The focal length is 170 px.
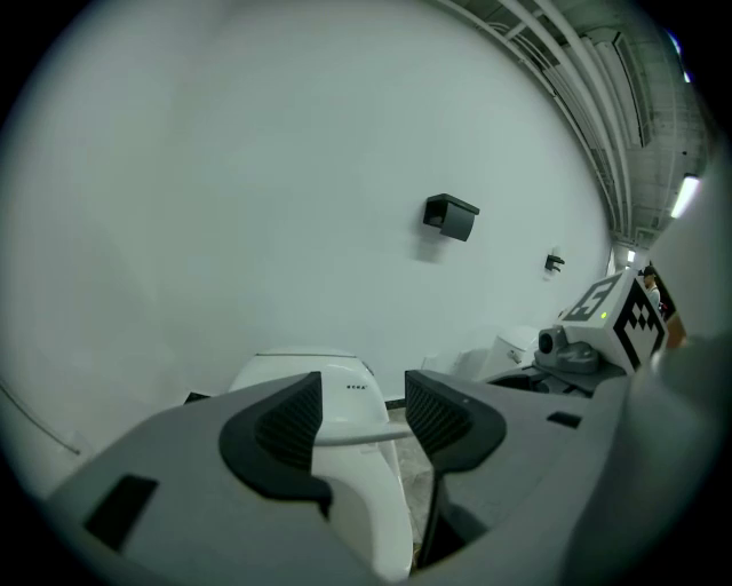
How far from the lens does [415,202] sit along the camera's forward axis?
0.574 metres

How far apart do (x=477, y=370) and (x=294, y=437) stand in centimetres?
131.2

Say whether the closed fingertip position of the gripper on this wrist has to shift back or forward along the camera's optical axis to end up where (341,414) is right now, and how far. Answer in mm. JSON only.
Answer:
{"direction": "forward", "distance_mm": 275}

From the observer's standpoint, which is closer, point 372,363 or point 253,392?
point 253,392

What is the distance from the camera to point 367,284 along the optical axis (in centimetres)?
63.3

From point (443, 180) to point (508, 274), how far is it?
63.3cm

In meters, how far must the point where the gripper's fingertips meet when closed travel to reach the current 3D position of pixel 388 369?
0.766

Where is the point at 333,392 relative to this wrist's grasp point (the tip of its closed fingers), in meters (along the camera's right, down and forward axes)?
(-0.088, 0.190, 0.266)

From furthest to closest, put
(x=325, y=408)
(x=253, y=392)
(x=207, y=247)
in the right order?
(x=207, y=247), (x=325, y=408), (x=253, y=392)

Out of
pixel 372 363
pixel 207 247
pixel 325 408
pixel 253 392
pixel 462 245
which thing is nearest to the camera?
pixel 253 392

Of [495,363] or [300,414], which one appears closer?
[300,414]

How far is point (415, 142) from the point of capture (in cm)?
50.0

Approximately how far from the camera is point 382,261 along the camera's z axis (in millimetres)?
618

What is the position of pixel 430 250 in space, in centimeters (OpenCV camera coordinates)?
(25.2, -16.0, 64.6)

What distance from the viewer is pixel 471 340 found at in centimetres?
87.7

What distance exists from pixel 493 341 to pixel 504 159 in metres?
1.046

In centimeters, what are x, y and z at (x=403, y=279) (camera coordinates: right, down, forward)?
(14.2, -4.3, 65.9)

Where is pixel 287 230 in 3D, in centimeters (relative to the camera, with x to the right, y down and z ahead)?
(-25.5, -19.5, 51.4)

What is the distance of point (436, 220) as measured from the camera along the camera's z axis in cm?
55.3

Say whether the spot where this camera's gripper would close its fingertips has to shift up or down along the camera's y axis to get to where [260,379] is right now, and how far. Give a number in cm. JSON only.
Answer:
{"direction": "down", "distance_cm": 14.2}

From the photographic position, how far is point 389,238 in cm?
59.7

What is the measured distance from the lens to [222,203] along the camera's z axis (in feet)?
1.414

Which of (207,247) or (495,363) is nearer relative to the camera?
(207,247)

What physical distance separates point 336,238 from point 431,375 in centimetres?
54.0

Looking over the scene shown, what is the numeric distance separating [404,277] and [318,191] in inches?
16.98

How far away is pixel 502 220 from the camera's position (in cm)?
68.4

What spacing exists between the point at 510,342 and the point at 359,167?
95.3 cm
